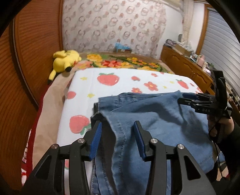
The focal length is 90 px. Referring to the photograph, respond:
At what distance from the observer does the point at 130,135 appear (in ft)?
0.375

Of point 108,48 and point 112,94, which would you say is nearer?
point 112,94

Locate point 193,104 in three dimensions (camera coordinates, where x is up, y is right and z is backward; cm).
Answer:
(-0.7, 20.4, -18.9)

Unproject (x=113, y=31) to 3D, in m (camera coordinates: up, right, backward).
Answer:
(1.347, -0.066, -1.423)

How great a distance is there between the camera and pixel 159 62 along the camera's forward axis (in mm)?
1278

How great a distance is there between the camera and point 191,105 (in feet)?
0.633

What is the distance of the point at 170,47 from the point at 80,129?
217.8 cm

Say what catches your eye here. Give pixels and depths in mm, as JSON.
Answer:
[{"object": "white blanket", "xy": [120, 81], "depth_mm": 296}, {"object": "wooden cabinet", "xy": [187, 67], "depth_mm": 1196}, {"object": "yellow plush toy", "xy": [66, 61], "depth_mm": 631}]

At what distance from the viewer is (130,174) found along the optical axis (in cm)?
9.9

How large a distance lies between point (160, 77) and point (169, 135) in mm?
276

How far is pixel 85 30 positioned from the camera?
1.299 metres

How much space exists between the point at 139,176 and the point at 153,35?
2168 millimetres

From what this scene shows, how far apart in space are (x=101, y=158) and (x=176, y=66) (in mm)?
1956

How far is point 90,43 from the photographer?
1.534 m

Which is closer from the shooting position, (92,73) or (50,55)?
(92,73)

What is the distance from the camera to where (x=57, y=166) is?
46mm

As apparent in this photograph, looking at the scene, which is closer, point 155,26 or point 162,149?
point 162,149

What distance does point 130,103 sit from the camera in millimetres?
181
